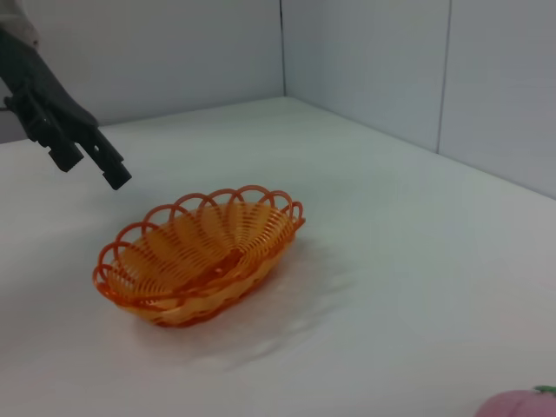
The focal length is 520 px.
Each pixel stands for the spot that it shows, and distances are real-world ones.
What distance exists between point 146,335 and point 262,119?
0.523 meters

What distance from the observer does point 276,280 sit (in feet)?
1.308

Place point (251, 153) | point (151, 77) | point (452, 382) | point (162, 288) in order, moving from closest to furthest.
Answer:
point (452, 382) → point (162, 288) → point (251, 153) → point (151, 77)

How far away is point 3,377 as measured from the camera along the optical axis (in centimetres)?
31.8

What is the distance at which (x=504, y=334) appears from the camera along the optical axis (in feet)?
1.084

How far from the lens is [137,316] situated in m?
0.366

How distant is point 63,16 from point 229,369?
0.636 meters

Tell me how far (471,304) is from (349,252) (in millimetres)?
106

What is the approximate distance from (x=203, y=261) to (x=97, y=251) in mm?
113

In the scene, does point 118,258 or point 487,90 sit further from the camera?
point 487,90

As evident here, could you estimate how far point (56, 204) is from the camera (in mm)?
553

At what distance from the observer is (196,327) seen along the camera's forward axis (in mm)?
352

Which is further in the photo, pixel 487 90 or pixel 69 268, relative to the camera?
pixel 487 90

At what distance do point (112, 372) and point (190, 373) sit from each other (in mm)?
48

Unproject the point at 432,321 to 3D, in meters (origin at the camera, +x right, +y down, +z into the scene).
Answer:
(0.097, 0.073, 0.346)

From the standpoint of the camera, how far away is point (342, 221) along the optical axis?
481 mm

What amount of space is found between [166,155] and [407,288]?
1.323 ft

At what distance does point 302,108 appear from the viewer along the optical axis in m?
0.864

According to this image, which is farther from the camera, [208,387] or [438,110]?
[438,110]

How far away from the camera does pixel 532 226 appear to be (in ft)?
1.494

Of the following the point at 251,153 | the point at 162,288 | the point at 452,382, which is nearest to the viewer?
the point at 452,382

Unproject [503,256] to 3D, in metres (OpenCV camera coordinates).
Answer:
(0.171, 0.037, 0.413)

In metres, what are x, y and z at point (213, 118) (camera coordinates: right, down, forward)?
(-0.111, -0.144, 0.832)
